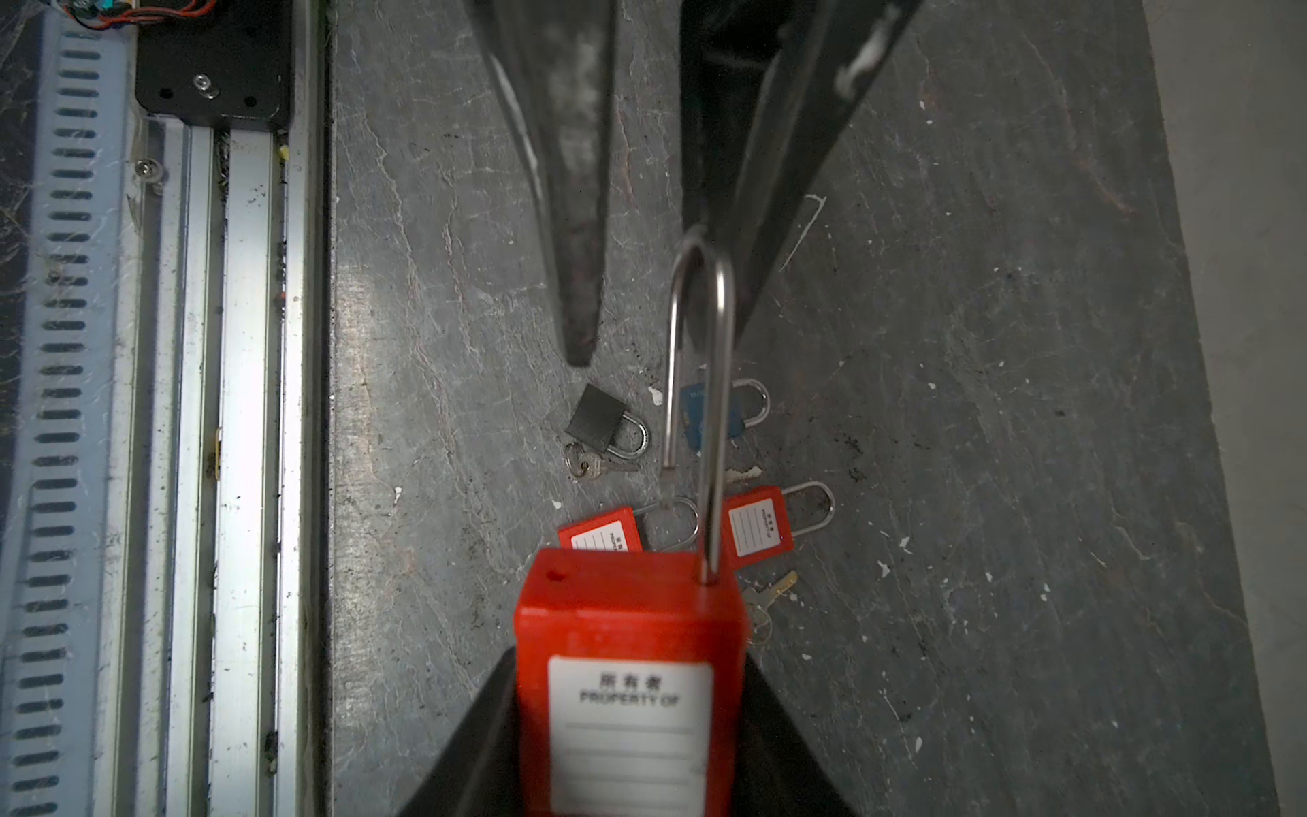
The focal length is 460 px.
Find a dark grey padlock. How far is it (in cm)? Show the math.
Location: (601, 412)
Endpoints: (575, 408), (647, 447)
Apparent span = √((647 − 575)² + (447 − 408)²) = 82 px
Real span ≈ 5.3 cm
Depth = focal length × real span ÷ apparent span = 460 × 5.3 ÷ 82 = 29.7 cm
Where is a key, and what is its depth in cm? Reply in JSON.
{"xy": [769, 597], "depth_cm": 30.1}
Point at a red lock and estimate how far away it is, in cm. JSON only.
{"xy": [755, 525], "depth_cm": 28.5}
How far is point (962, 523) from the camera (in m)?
0.34
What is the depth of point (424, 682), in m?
0.26
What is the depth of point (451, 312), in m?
0.28
